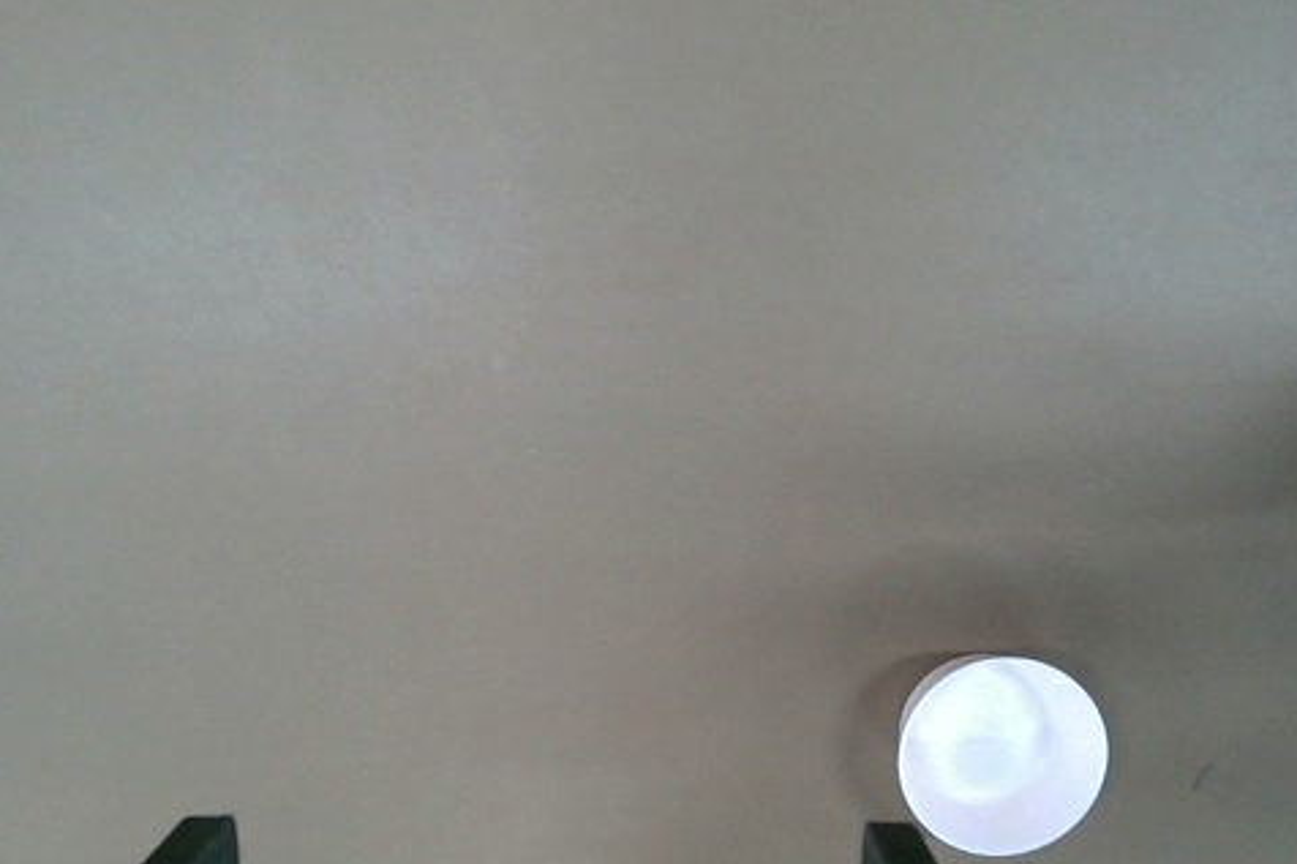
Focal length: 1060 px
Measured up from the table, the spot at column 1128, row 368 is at zero centimetres.
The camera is sixty-one centimetres above the table.
